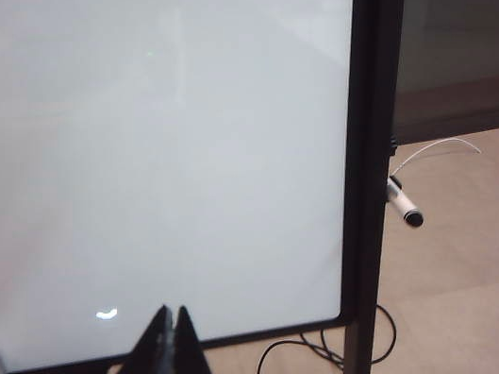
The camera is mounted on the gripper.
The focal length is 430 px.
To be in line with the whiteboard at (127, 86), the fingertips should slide 2.8 inches to the left.
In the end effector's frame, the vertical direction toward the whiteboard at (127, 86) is down.
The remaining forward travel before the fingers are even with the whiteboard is 10.9 inches.
